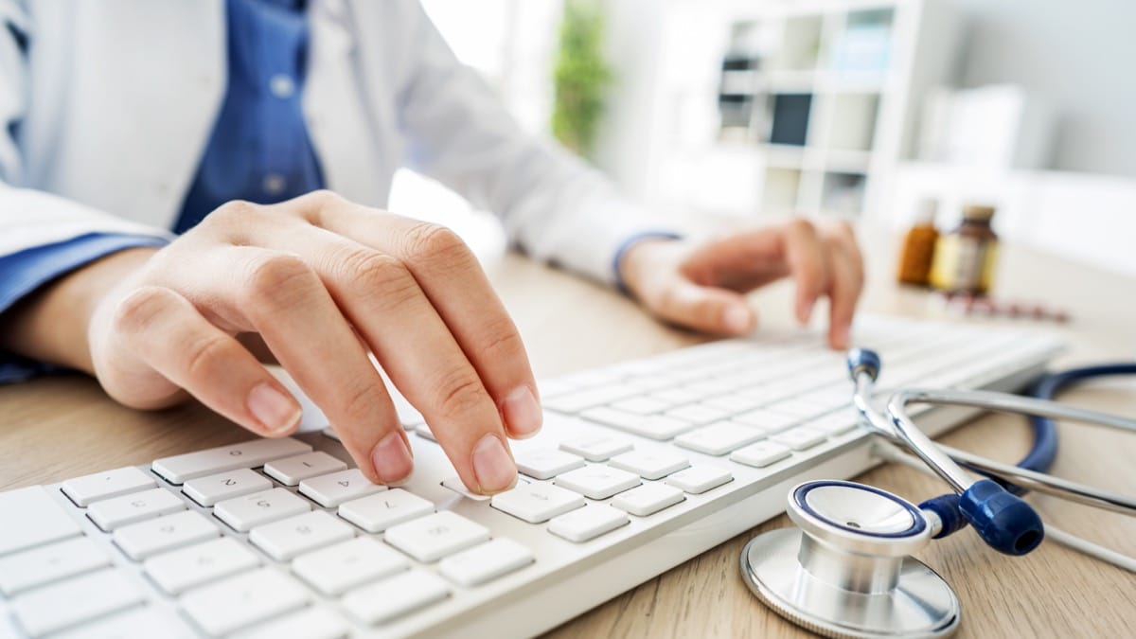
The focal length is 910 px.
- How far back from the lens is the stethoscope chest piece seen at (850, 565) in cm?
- From the look of it, the stethoscope chest piece seen at (850, 565) is 18.7 cm from the camera.
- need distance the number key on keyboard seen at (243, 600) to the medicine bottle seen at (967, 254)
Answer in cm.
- distance from the number key on keyboard seen at (243, 600) to the medicine bottle seen at (967, 254) is roughly 55.0 cm
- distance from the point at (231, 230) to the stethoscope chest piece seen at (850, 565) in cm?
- Straight-line distance, the point at (231, 230) to the stethoscope chest piece seen at (850, 565): 18.7 cm.
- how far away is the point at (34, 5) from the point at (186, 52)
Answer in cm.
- A straight line from the point at (186, 52) to the point at (34, 5) would be 6.9 cm long.
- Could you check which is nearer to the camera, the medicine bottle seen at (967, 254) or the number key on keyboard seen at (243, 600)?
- The nearer to the camera, of the medicine bottle seen at (967, 254) and the number key on keyboard seen at (243, 600), is the number key on keyboard.
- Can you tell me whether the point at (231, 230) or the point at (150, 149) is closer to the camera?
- Out of the point at (231, 230) and the point at (150, 149), closest to the camera is the point at (231, 230).
